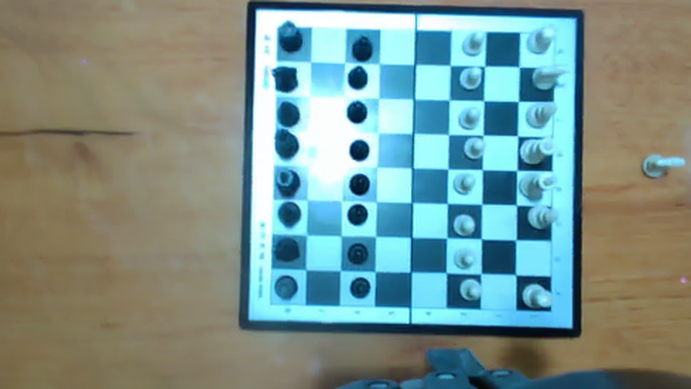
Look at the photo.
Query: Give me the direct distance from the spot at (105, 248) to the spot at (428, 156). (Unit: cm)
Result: 22.3 cm.
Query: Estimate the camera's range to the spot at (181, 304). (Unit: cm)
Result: 42.2 cm.
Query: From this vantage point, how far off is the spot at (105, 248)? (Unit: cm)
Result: 42.4 cm.
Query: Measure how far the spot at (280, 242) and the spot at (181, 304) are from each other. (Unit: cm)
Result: 8.0 cm.
